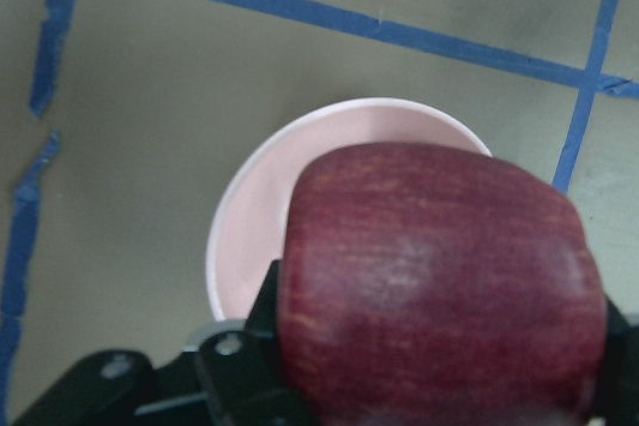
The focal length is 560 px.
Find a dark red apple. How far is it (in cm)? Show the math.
Position in the image: (440, 305)
Edge pixels: (279, 291), (602, 291)
Apparent size = 602 − 279 = 323 px
Physical size ≈ 6.8 cm
Distance = focal length × physical size / apparent size = 560 × 6.8 / 323 = 11.8 cm
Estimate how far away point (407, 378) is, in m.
0.106
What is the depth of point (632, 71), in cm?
29.6
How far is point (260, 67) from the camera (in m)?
0.241
